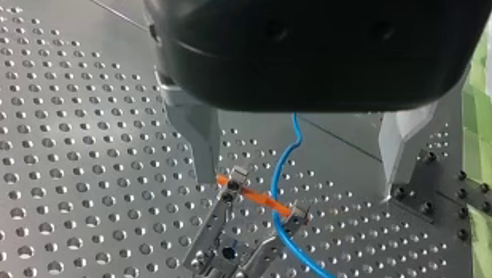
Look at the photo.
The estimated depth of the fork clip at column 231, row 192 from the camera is 175 millimetres.
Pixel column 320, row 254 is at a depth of 378 millimetres.
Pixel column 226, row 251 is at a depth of 203 millimetres.
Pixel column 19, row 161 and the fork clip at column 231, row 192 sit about 221 millimetres from each other.
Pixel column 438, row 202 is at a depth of 479 millimetres.
